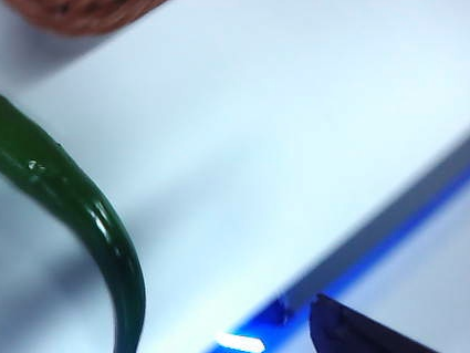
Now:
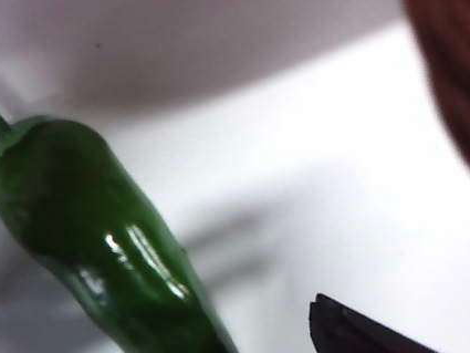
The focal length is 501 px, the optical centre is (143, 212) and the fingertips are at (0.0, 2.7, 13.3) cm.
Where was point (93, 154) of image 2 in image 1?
[0, 105]
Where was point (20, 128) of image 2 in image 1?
out of view
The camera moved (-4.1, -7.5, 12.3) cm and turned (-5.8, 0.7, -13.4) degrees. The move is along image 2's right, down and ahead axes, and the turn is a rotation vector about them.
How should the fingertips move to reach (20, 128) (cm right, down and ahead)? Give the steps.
In image 1: out of view, so can't triangulate
Estimated depth ≈ 11.8 cm
Right of the camera = (x − centre x) × depth ÷ focal length = (20 − 143) × 11.8 ÷ 501 = -2.9 cm
Down from the camera = (y − centre y) × depth ÷ focal length = (128 − 212) × 11.8 ÷ 501 = -2.0 cm
From the fingertips = (right, down, depth) − fingertips = (-2.9, -2.0, 11.8) − (0.0, 2.7, 13.3) = (-2.9, -4.7, -1.5) cm
Would closing now pinch that exact spot? no
